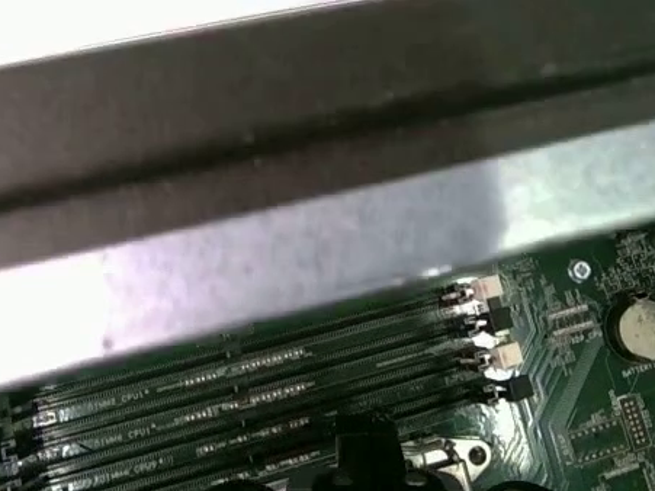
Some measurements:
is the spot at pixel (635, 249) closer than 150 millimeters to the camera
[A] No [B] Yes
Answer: A
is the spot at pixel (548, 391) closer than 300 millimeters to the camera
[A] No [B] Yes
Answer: B
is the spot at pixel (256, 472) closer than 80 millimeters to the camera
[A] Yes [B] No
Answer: B
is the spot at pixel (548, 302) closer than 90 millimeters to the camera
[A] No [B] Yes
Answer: A
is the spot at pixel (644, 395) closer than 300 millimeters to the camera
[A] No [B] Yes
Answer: B
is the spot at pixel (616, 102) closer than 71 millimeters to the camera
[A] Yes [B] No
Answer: A
